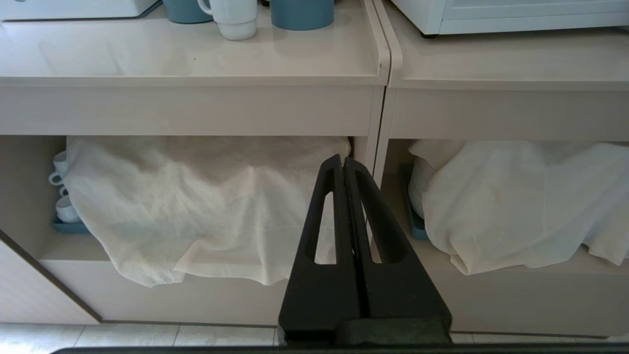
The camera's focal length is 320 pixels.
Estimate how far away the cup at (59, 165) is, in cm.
89.6
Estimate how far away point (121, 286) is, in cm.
89.2
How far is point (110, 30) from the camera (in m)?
0.58
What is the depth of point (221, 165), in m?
0.74
